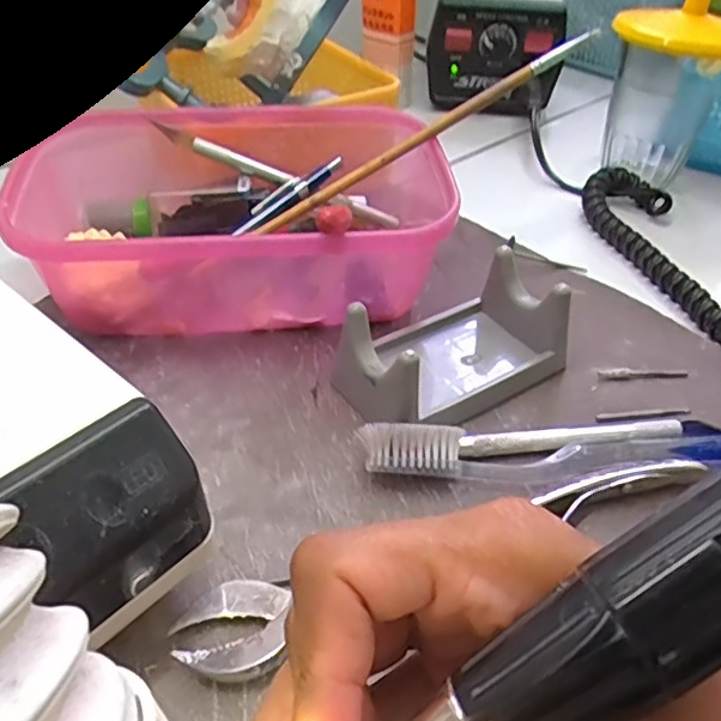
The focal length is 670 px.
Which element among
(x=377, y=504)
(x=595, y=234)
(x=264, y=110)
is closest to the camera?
(x=377, y=504)

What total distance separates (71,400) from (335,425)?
113 millimetres

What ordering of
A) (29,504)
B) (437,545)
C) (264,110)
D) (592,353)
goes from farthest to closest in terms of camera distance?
(264,110), (592,353), (29,504), (437,545)

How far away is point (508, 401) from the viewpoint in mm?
292

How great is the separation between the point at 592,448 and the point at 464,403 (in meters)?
0.053

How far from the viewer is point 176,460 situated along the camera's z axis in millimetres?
189

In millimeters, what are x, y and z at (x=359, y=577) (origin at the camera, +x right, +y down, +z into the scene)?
(0, 43, 133)

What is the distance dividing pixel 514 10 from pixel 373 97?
6.82 inches

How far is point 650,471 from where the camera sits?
250 mm

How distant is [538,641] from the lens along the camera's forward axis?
0.396 ft

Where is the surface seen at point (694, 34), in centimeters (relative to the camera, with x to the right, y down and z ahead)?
(19.5, -19.1, 39.4)

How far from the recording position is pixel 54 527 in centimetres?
16.8

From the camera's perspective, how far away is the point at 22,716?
76 millimetres

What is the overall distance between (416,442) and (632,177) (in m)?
0.274

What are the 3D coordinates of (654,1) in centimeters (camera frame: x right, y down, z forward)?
(24.1, -29.5, 55.2)

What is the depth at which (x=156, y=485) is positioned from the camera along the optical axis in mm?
184

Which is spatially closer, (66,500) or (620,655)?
(620,655)

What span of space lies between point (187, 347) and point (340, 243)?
0.304 feet

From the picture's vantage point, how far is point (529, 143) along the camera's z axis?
468 millimetres

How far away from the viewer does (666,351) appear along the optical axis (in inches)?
12.55

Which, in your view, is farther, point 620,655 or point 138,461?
point 138,461

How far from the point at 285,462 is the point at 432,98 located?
1.252 ft

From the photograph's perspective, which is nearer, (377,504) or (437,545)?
(437,545)
